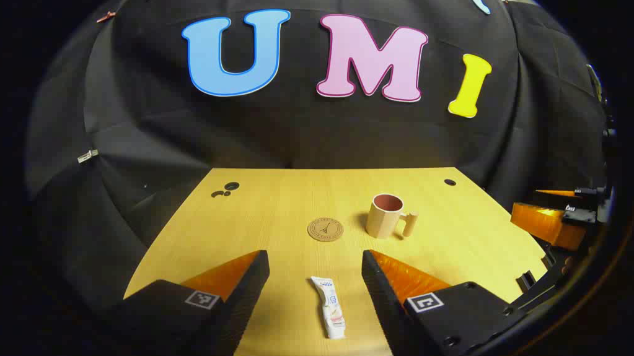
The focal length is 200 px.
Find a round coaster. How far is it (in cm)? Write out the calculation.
Pixel: (326, 230)
Edges: (307, 229), (343, 229)
Size in the image = 343 − 307 = 36 px
True size ≈ 9.3 cm
Distance from the camera = focal length × true size / size in the image = 200 × 9.3 / 36 = 51.7 cm
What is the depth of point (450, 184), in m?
0.690
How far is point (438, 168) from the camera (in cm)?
81.2
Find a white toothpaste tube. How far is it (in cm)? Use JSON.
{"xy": [332, 309], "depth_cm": 26.4}
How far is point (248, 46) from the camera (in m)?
0.436
